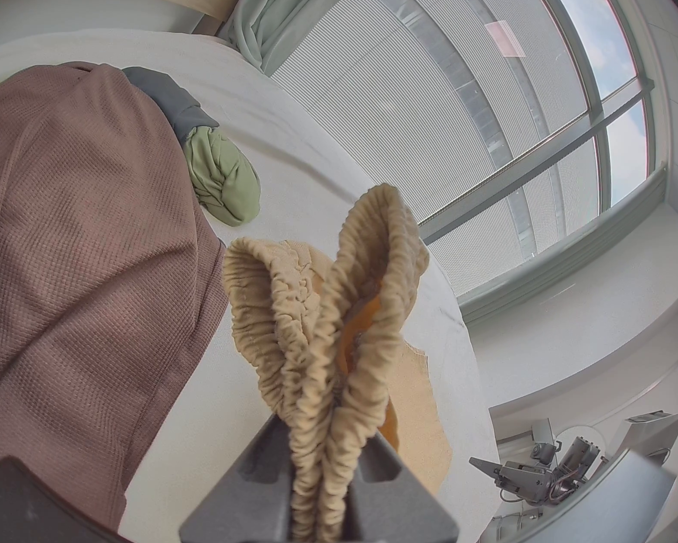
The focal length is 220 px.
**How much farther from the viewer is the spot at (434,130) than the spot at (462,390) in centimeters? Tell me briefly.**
Just about 47.1 cm.

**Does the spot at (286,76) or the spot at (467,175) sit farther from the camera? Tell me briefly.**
The spot at (467,175) is more distant.

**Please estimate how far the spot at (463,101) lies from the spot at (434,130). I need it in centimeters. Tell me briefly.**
About 23.7 cm, straight-line.

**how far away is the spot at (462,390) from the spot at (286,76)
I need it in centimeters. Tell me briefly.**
I get 147.1 cm.

